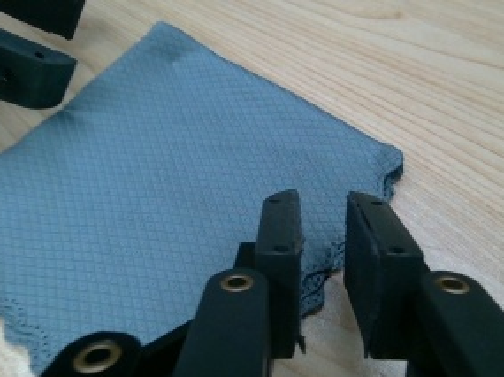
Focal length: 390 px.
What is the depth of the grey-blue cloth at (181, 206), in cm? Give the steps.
True span ≈ 12.5 cm
Endpoints: (7, 337), (313, 108)
Span in pixels = √((313 − 7)² + (337 − 108)²) = 382 px
Distance = focal length × true span ÷ span in pixels = 390 × 12.5 ÷ 382 = 12.8 cm
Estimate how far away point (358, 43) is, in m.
0.172
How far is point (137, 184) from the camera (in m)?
0.137
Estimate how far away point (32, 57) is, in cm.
12.6
